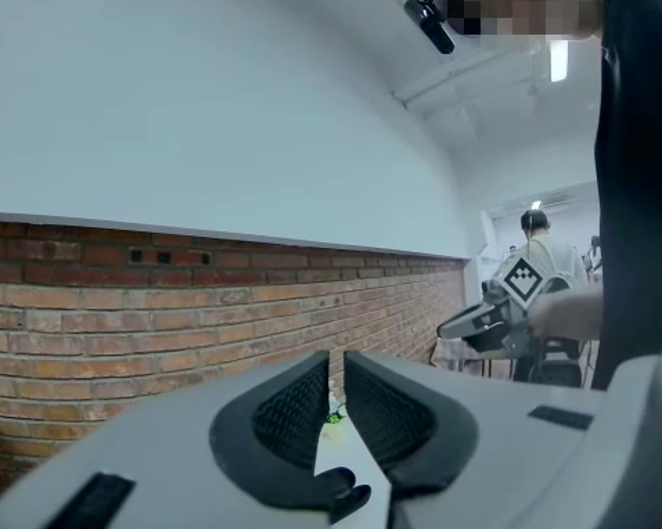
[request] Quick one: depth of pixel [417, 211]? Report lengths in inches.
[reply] 53.7 inches.
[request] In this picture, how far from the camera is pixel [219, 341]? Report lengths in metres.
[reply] 0.576 metres.
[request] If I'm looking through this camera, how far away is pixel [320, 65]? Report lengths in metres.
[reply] 0.827 metres.
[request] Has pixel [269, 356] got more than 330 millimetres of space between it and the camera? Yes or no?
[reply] Yes.
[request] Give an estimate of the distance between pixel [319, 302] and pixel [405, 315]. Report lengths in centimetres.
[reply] 74.7 centimetres.
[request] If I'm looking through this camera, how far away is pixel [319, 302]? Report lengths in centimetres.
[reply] 86.1 centimetres.
